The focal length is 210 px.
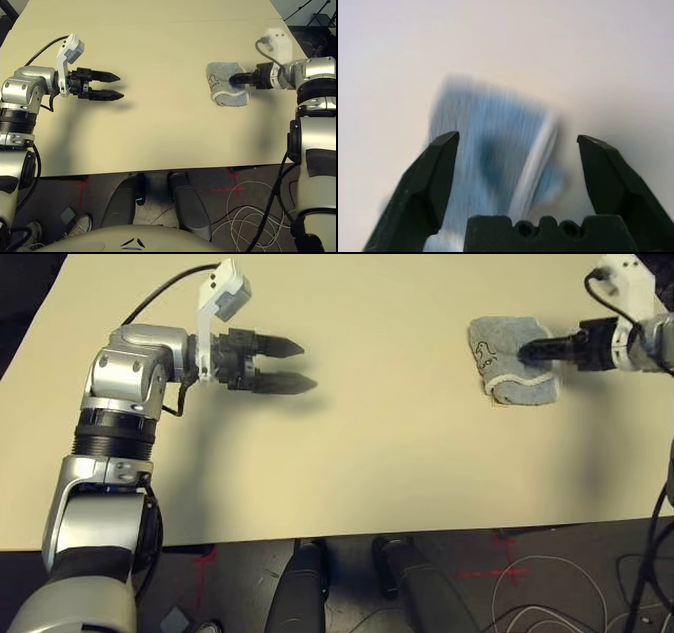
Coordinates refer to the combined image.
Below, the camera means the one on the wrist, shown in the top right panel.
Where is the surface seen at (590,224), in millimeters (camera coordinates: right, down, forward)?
(27, 30, 63)

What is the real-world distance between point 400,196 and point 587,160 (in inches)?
3.59

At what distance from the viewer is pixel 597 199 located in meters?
0.099

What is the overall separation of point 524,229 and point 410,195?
0.040 metres

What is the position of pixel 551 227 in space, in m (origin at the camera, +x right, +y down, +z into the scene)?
(0.014, 0.030, 0.061)

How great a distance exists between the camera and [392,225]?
0.061m

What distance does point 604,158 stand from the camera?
9.5 centimetres

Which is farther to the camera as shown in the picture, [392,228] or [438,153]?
[438,153]

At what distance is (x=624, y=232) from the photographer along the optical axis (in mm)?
60

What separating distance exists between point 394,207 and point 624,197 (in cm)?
8.3

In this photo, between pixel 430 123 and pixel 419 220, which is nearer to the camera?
pixel 419 220

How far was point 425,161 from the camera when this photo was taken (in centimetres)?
8.8

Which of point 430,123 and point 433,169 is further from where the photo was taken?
point 430,123

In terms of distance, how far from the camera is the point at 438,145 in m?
0.099

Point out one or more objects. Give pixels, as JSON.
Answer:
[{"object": "rag", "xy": [496, 158]}]

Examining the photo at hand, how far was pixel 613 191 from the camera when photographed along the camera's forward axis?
8.6 cm

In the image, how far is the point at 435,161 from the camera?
0.291ft
